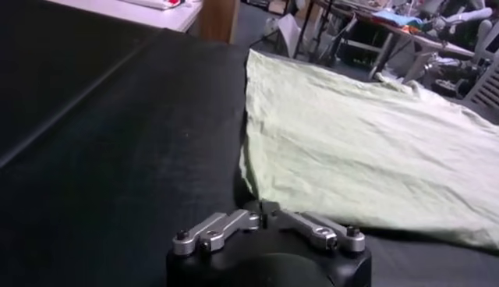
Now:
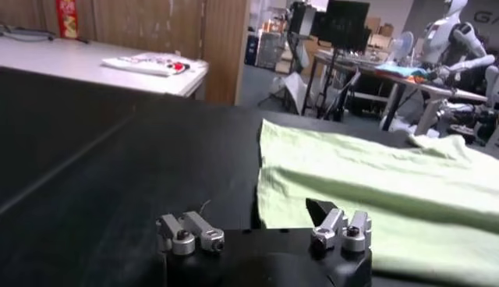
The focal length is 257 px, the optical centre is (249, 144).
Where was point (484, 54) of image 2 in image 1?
[483, 7]
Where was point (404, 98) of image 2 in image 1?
[396, 49]
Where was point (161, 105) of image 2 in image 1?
[164, 40]
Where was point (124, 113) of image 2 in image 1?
[130, 46]
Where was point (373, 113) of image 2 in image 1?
[364, 63]
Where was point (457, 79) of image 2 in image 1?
[451, 31]
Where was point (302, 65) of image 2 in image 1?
[298, 7]
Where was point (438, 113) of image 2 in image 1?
[426, 66]
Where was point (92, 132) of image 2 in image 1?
[105, 63]
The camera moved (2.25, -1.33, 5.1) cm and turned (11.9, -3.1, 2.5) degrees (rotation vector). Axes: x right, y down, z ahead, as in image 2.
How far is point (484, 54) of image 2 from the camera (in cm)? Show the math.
Same point in image 1: (483, 7)
Lens distortion: small
With the camera's turn undone = (483, 7) rotated by (-11.9, 3.1, -2.5) degrees = (482, 55)
Shift in x = 482 - 484 = -2 px, too small to triangulate
Estimated depth ~ 219.6 cm
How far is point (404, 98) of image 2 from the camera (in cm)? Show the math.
Same point in image 1: (396, 49)
Lens distortion: small
With the camera's turn undone = (396, 49) rotated by (-11.9, 3.1, -2.5) degrees = (403, 98)
Shift in x = 403 - 404 = -1 px, too small to triangulate
Estimated depth ~ 323.4 cm
